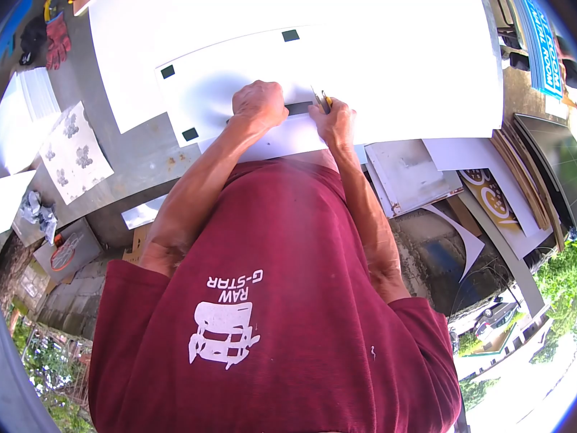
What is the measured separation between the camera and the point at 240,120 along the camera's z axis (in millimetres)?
285

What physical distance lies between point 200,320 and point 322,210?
196mm

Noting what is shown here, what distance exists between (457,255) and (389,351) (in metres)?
1.017

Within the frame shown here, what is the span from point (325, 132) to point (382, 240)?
0.210 metres

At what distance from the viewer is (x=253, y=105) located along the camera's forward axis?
28.7 cm

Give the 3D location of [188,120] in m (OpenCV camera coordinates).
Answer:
(-0.212, -0.210, 0.411)

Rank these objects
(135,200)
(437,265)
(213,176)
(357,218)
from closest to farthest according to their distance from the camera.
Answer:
(213,176) < (357,218) < (437,265) < (135,200)

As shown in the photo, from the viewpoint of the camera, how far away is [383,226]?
36.3cm

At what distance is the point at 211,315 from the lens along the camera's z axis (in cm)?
17.6

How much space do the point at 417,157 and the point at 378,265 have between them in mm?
1074

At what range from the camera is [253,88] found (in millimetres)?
304

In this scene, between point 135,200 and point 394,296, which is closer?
point 394,296

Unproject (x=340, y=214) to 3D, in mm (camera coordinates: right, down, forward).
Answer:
(79, -4, 330)

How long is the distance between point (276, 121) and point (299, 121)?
0.465 ft

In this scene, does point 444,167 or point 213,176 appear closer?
point 213,176

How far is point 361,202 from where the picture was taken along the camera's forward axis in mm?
365

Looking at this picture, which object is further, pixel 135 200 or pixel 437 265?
pixel 135 200

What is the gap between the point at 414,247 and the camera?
976mm

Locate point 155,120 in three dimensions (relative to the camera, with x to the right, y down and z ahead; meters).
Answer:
(-0.294, -0.220, 0.400)

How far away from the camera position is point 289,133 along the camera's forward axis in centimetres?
45.1

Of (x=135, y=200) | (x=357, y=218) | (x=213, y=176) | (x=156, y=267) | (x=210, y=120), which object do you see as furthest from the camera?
(x=135, y=200)

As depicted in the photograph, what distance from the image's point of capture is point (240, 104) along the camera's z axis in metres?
0.301

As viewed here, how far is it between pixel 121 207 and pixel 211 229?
1.667 meters
